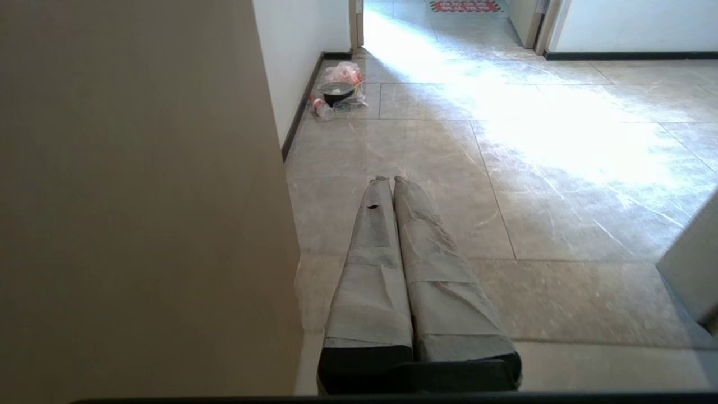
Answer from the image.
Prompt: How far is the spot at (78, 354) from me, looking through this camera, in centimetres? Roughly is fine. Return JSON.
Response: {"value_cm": 22}

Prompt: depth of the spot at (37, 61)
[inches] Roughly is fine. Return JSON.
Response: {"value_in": 8}

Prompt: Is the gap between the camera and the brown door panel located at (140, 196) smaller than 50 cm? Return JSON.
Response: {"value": true}

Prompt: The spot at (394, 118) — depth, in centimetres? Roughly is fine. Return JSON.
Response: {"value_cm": 166}

